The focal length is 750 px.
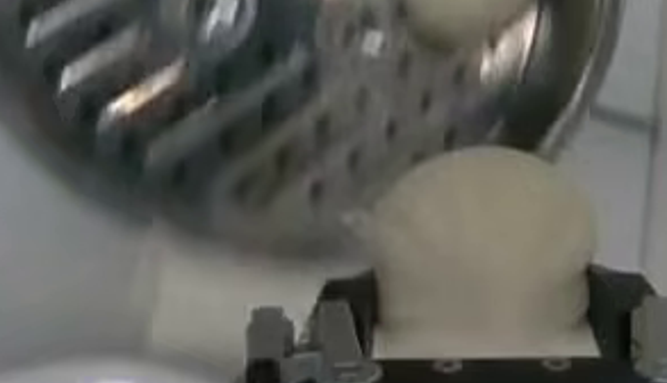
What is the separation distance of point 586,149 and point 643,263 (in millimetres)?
102

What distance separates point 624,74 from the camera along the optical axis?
578mm

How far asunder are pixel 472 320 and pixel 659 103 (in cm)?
46.0

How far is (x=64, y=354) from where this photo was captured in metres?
0.468

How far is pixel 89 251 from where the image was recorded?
474mm

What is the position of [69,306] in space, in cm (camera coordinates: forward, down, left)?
(47.0, 6.5, 15.0)

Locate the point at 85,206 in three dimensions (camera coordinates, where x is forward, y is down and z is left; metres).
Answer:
(0.475, 0.007, 0.144)

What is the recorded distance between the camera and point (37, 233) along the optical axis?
467 mm

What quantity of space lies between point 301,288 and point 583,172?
234 millimetres

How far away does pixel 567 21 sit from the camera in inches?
14.20

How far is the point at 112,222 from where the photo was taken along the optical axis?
47.8 cm

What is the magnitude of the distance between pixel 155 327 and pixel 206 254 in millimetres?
51

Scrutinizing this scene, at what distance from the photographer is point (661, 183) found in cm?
57.9

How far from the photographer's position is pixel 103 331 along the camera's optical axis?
0.474 meters

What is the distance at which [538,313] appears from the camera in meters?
0.205

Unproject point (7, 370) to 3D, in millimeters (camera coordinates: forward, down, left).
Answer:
(461, 98, 178)

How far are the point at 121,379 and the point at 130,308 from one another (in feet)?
0.131
